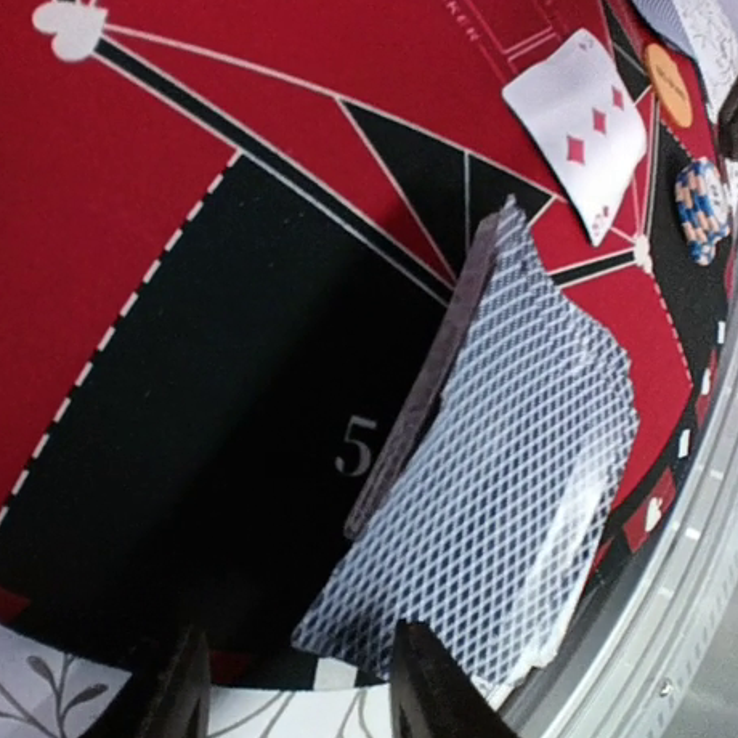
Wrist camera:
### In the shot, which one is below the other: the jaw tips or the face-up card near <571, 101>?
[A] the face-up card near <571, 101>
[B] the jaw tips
[B]

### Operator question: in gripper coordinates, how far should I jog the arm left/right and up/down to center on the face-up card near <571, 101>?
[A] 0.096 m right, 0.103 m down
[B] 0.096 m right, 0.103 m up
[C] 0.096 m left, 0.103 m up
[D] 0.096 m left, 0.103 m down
[B]

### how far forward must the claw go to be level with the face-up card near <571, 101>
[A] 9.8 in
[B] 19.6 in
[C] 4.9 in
[C]

